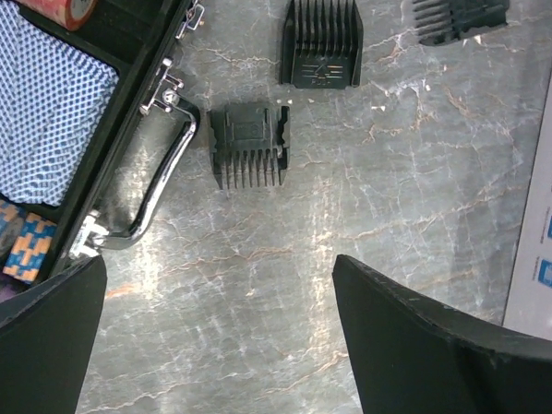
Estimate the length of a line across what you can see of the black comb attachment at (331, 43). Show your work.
Physical span ≈ 4.8 cm
Edges: (281, 42), (362, 45)
Span in pixels = √((362 - 281)² + (45 - 42)²) = 81 px
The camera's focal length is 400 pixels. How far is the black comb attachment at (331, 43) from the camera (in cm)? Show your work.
Depth = focal length · physical span / span in pixels = 400 · 4.8 / 81 = 23.7 cm
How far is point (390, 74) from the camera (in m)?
0.254
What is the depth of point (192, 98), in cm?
25.4
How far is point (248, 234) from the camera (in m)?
0.273
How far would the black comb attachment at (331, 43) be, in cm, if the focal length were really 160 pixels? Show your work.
Depth = focal length · physical span / span in pixels = 160 · 4.8 / 81 = 9.5 cm
